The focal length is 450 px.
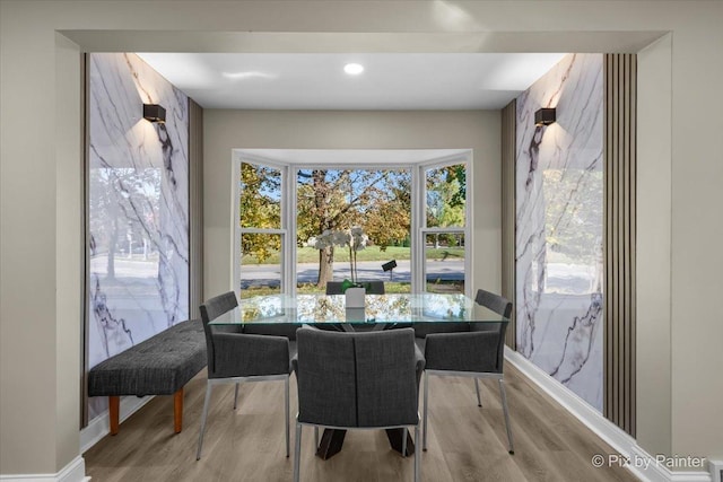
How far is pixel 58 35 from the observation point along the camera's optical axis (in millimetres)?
2123

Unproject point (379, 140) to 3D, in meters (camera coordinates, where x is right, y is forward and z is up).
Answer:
(0.18, 4.77, 1.06)

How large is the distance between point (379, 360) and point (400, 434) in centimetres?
96

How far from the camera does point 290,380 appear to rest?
12.8 ft

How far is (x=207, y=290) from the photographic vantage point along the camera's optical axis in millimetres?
4723

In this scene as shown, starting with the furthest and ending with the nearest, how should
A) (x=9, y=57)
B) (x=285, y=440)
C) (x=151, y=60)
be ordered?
(x=151, y=60), (x=285, y=440), (x=9, y=57)

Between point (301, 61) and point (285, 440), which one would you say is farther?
point (301, 61)

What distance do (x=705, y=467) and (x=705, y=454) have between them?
61mm

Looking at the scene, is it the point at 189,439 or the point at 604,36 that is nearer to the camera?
the point at 604,36

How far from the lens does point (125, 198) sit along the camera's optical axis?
3164 millimetres

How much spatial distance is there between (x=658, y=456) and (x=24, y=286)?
314 cm

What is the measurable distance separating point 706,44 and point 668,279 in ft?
3.67

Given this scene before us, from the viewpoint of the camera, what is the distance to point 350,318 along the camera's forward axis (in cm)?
249

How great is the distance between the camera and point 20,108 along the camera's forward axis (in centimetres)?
210

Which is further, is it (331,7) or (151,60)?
(151,60)

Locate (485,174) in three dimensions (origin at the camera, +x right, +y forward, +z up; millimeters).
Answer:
(1308, 4785, 705)

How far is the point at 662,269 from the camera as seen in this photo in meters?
2.17

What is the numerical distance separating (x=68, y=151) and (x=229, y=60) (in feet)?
5.24

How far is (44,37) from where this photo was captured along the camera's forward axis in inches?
83.0

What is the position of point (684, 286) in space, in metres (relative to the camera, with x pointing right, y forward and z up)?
(1.51, 2.12, -0.21)

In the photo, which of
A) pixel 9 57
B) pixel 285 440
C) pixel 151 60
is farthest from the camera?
pixel 151 60

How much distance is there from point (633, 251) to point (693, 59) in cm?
98

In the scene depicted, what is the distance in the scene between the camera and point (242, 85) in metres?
3.96
